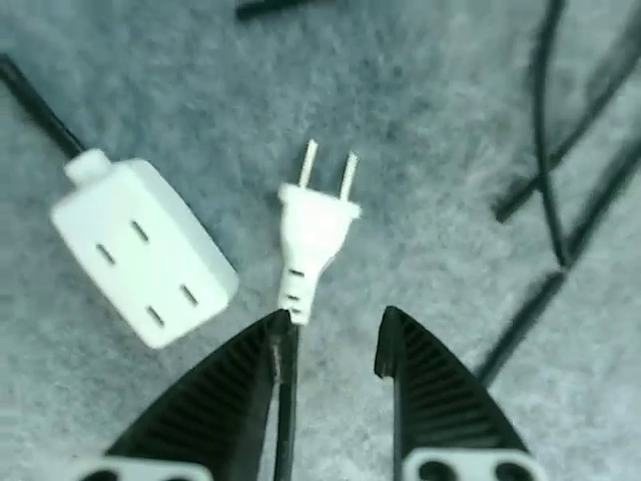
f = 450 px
(1) What distance separates pixel (562,148) from pixel (48,185) (mm)? Answer in JSON.
Solution: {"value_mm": 154}
(2) Distance of pixel (495,445) relative to pixel (335,264) (mm)? Answer in JSON.
Solution: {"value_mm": 78}
(3) Pixel (169,311) — depth (mm)? Answer in JSON.
Solution: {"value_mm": 127}
(4) camera to pixel (378,167) distance pls
Use mm. Answer in JSON.
Solution: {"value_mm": 138}
(5) What's the distance to pixel (562,148) from the camera position (mm)? Answer in JSON.
Solution: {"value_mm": 136}
(6) farther from camera: pixel (495,445) than pixel (400,78)? Answer in JSON.
Solution: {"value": false}
